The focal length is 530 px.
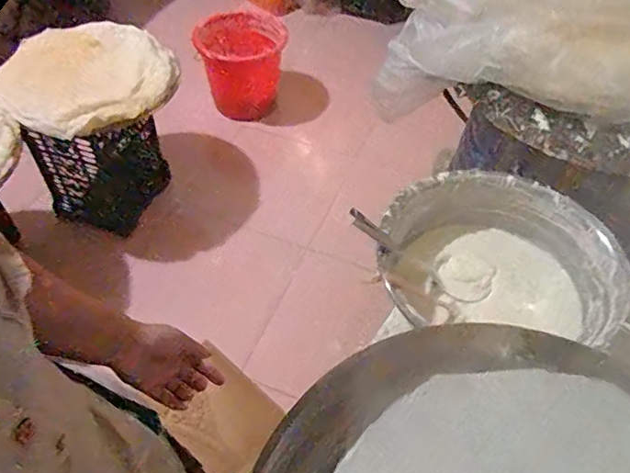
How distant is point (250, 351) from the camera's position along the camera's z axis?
1.550m

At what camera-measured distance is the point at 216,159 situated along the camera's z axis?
82.60 inches

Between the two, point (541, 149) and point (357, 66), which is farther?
point (357, 66)

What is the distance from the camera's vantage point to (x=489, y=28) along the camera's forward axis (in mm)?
965

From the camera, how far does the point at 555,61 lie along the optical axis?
939mm

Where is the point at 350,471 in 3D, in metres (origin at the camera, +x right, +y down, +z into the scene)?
(0.035, 0.232, 0.520)

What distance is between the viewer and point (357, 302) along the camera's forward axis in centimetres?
174.9

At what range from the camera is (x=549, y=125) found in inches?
39.89

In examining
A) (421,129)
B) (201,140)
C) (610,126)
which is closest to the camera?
(610,126)

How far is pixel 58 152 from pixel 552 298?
132.8 centimetres

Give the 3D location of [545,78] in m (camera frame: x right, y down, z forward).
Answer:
(0.409, -0.281, 0.956)

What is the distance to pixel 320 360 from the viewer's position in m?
1.565

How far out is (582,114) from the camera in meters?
0.987

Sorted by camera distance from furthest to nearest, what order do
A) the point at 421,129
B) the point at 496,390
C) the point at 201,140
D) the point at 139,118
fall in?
the point at 421,129, the point at 201,140, the point at 139,118, the point at 496,390

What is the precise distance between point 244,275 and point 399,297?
1008 millimetres

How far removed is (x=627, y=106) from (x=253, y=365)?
1.102 meters

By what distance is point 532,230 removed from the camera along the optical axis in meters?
1.043

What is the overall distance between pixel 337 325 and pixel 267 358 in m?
0.260

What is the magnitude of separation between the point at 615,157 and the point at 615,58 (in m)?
0.170

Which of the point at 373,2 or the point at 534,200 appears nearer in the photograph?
the point at 534,200

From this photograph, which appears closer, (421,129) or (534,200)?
(534,200)

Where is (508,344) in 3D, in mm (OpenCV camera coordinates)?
(222, 125, 612)

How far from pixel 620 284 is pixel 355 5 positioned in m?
2.001
